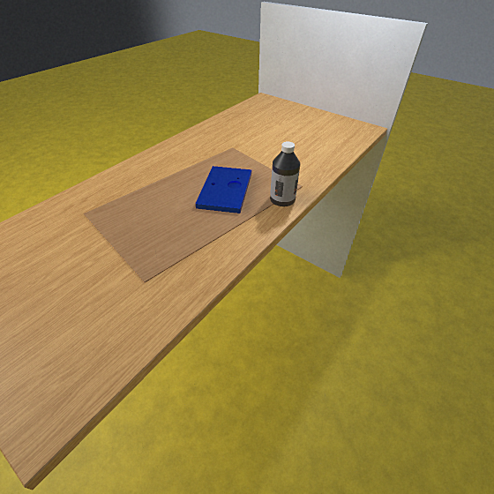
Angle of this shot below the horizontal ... 46°
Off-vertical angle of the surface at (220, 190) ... 90°
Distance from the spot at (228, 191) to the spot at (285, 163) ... 179 millimeters
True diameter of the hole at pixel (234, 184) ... 39 millimeters
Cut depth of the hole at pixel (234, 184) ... 7 millimeters
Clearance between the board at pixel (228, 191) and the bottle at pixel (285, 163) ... 67 millimeters
